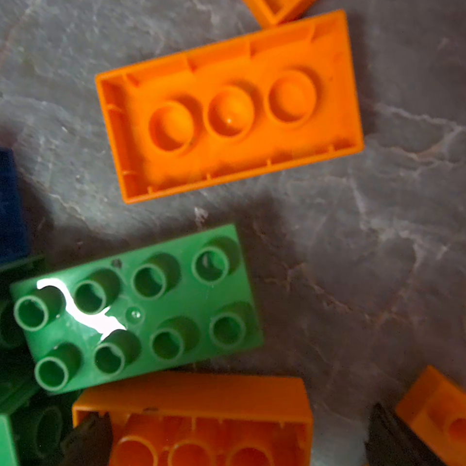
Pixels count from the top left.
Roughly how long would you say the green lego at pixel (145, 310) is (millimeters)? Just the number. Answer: 62
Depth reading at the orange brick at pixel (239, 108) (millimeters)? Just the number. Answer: 87
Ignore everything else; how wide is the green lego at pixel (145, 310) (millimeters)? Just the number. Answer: 31
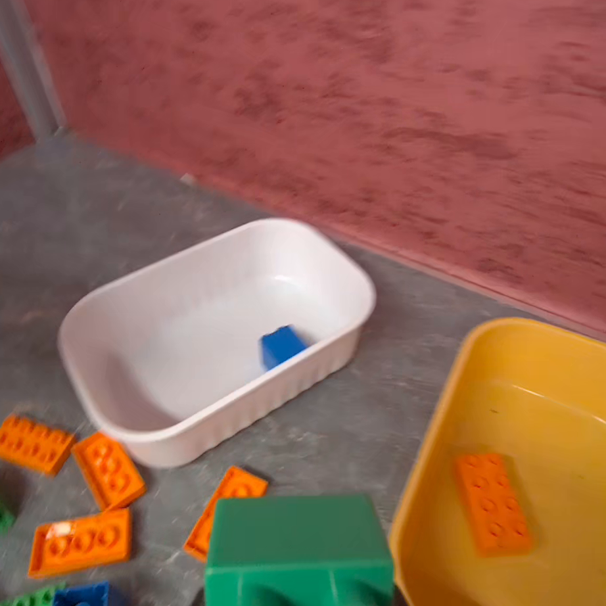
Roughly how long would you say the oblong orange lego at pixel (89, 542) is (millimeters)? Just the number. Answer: 70
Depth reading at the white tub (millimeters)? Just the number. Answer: 406
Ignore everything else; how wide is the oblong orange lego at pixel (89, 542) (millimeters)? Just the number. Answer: 35
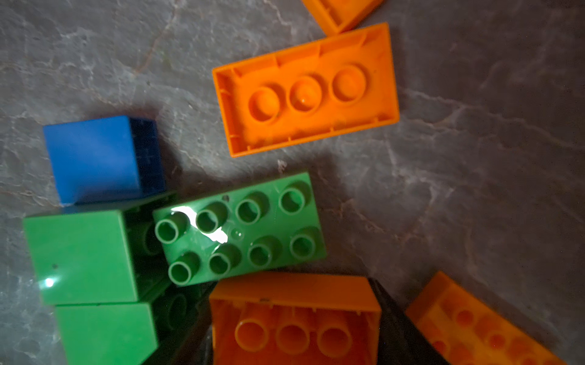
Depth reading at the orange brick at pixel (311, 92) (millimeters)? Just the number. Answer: 78
